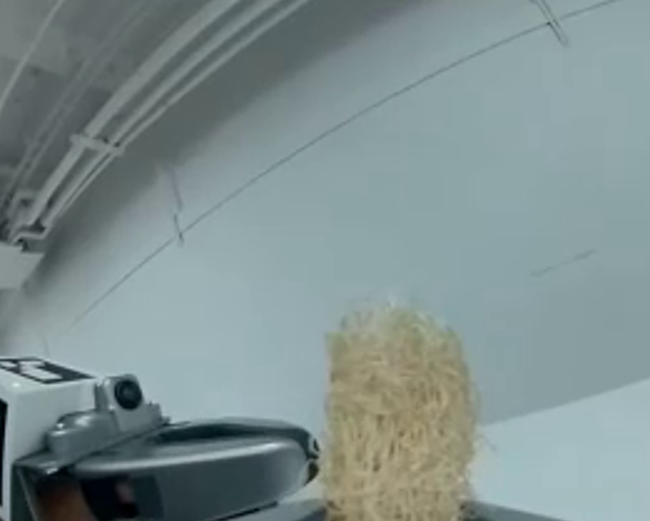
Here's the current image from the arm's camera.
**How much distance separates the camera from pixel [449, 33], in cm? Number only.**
176.9

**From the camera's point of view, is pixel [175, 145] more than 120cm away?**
Yep

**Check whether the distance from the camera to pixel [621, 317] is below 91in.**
Yep

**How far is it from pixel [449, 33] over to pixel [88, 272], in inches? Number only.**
131.9

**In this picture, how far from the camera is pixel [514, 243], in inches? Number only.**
60.4

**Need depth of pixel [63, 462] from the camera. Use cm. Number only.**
15.8

